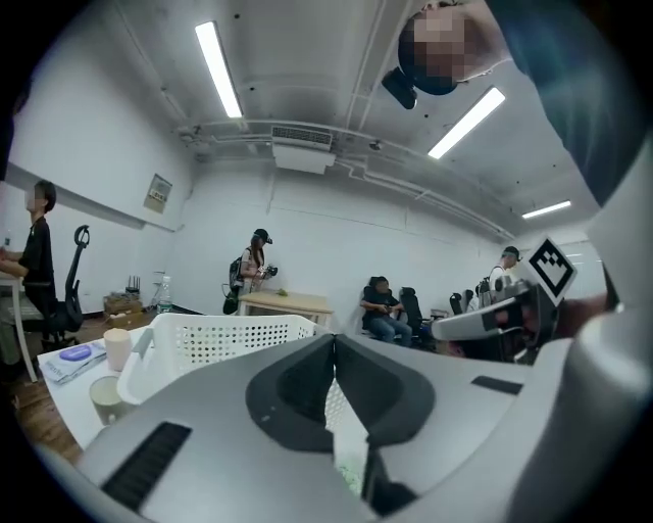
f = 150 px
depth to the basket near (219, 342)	0.29m
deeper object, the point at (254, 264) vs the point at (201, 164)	the point at (201, 164)
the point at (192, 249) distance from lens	2.24m
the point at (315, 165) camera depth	2.34m
